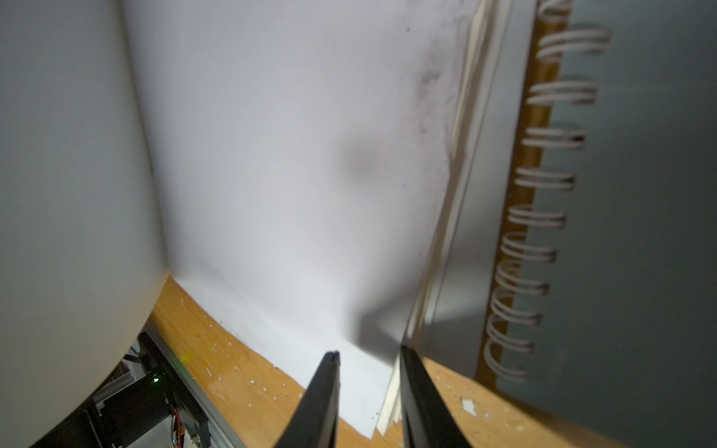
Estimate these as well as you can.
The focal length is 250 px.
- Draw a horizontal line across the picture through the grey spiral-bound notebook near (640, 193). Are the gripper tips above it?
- No.
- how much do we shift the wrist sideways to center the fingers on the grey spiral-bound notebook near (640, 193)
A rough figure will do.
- 56 millimetres right.
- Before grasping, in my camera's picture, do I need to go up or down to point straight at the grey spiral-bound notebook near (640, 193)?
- Up.
